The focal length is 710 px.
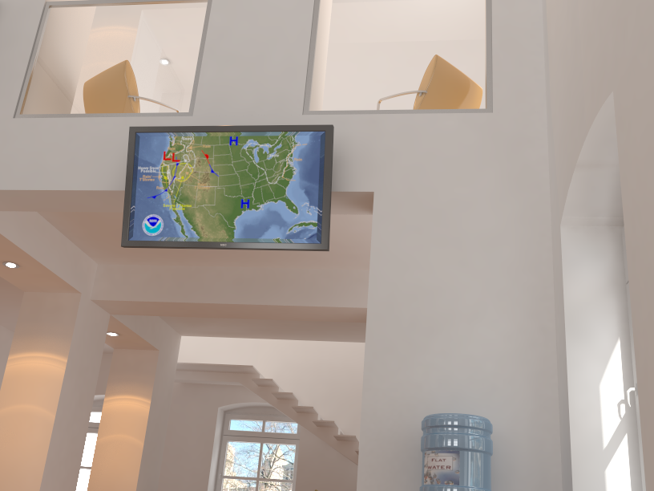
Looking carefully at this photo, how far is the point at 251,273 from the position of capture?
728 centimetres

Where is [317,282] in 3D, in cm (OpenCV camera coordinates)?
(-9, 37, 714)

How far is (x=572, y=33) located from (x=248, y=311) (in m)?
4.50

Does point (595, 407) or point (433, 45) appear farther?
point (433, 45)

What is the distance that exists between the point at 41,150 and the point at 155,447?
5166mm

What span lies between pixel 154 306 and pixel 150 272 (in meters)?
0.35

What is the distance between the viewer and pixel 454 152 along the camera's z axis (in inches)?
186

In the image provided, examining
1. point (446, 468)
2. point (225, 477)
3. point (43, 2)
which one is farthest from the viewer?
point (225, 477)

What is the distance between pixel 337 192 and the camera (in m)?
4.74

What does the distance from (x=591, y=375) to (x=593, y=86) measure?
1498mm

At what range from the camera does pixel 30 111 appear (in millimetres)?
5384

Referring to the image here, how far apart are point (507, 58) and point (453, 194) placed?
1.12 metres

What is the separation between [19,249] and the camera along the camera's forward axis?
6206 millimetres

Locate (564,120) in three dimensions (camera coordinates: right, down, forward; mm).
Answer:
(1347, -706, 4043)

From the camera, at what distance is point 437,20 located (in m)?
5.20

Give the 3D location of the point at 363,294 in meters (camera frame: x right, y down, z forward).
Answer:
(0.36, 0.48, 7.02)

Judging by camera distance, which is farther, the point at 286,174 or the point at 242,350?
the point at 242,350

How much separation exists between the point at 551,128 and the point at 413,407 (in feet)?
6.46

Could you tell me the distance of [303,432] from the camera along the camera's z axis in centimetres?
1048

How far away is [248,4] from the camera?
5.48 m

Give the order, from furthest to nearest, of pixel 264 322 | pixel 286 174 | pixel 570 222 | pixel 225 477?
pixel 225 477 → pixel 264 322 → pixel 286 174 → pixel 570 222

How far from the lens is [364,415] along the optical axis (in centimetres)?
412

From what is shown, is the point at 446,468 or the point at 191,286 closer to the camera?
the point at 446,468
